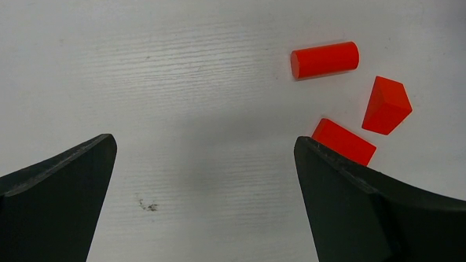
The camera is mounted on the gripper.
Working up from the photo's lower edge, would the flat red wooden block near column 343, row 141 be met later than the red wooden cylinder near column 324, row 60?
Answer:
no
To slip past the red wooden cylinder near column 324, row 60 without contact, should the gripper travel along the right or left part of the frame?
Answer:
left
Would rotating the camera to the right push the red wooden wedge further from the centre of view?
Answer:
no
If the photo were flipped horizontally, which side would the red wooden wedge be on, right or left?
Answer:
left
